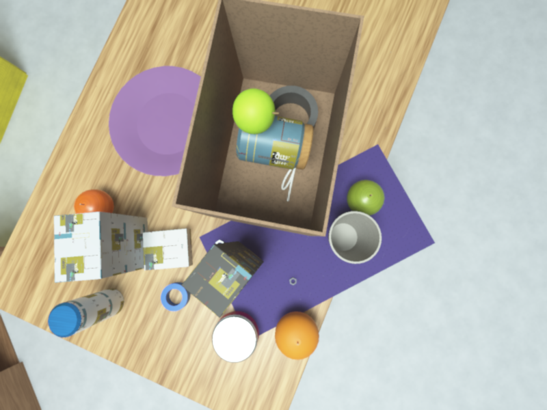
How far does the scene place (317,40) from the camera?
46.9cm

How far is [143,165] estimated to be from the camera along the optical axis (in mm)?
608

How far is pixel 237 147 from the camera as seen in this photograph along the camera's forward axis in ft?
1.635

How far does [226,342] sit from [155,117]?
0.466m

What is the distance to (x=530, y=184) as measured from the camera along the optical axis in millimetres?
1188

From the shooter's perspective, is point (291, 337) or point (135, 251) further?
point (135, 251)

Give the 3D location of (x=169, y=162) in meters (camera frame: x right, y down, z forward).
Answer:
(-0.211, -0.085, 0.614)

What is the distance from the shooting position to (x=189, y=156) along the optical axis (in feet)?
1.345

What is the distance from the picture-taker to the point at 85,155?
633 millimetres

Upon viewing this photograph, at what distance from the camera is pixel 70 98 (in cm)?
129.7

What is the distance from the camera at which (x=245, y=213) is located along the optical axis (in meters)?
0.605

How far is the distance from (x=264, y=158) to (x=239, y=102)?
0.106 metres

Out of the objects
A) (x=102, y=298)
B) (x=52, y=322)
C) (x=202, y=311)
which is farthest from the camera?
(x=202, y=311)

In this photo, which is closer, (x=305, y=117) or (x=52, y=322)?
(x=52, y=322)

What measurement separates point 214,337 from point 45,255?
1.267 feet

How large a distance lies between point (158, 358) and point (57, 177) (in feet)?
1.387

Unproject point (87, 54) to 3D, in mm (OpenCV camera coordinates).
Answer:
(-807, -653, 1315)

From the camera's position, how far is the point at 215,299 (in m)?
0.386

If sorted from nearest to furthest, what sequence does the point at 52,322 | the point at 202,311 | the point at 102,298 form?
the point at 52,322 → the point at 102,298 → the point at 202,311

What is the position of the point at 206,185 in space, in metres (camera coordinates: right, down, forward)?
(-0.113, -0.033, 0.515)

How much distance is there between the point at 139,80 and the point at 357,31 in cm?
44.6

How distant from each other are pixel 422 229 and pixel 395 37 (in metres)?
0.403

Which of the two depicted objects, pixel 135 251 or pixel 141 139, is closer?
pixel 135 251
